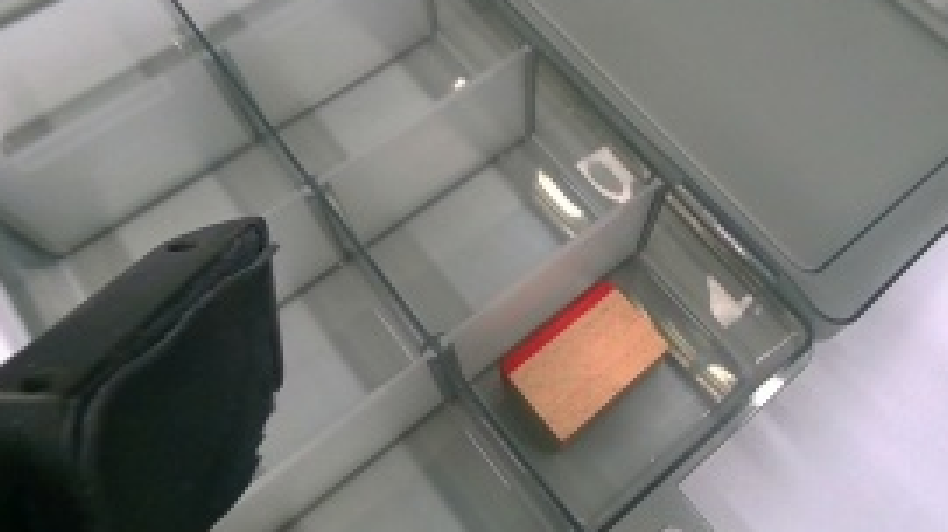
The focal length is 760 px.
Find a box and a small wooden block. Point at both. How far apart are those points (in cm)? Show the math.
Box: pixel (550, 54), depth ~ 19.8 cm
Small wooden block: pixel (585, 355), depth ~ 18.3 cm
Gap across the image ~ 7.6 cm
Depth gap = 19.8 - 18.3 = 1.5 cm
Distance = sqrt(gap across the image**2 + depth gap**2) = sqrt(7.6**2 + 1.5**2) = 7.7 cm
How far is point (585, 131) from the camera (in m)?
0.228
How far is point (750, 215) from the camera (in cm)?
20.3
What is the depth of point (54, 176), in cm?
18.3
